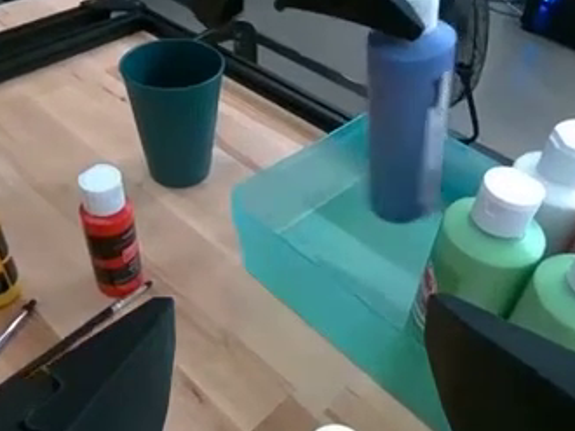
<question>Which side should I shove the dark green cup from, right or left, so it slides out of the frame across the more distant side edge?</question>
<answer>Left.</answer>
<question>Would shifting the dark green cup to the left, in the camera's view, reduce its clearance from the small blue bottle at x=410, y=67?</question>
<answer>No.</answer>
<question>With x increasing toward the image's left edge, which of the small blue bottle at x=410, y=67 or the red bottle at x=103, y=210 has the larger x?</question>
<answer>The red bottle.</answer>
